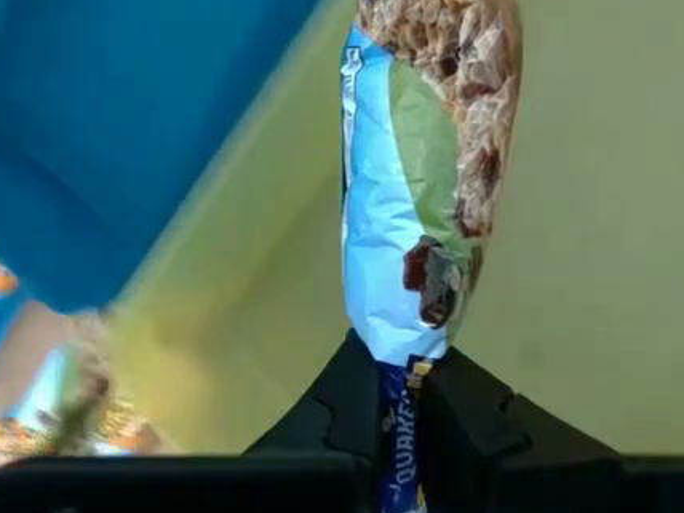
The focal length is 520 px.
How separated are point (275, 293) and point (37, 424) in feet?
0.45

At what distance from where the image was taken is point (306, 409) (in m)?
0.07

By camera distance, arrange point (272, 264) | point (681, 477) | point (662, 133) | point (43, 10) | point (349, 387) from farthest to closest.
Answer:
1. point (43, 10)
2. point (272, 264)
3. point (662, 133)
4. point (349, 387)
5. point (681, 477)

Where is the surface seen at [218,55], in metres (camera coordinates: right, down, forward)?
(-0.053, -0.085, 0.219)

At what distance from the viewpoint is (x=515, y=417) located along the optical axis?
6.7 centimetres

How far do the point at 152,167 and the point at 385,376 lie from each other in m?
0.19

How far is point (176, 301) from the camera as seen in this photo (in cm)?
18.1

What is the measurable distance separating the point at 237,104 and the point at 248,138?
2.81 inches

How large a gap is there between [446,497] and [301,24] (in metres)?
0.19

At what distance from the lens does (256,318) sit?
215 mm

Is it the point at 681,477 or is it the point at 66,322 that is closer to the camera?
the point at 681,477

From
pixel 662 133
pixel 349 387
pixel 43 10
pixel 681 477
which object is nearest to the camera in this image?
pixel 681 477

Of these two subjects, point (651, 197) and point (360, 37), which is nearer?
point (360, 37)

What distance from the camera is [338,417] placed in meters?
0.07

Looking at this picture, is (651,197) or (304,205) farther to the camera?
(304,205)

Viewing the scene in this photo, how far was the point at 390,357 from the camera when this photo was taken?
0.268 feet

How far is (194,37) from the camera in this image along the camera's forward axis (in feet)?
0.73

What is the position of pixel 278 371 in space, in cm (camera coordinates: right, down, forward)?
(-2.6, 4.7, 21.2)

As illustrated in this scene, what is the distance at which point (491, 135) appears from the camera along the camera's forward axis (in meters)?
0.08

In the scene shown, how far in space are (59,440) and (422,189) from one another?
23.4 centimetres

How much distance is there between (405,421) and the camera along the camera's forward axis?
81 millimetres

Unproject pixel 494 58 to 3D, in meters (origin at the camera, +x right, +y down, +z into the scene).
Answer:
(0.023, -0.030, 0.078)

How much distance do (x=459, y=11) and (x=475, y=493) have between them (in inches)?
2.67
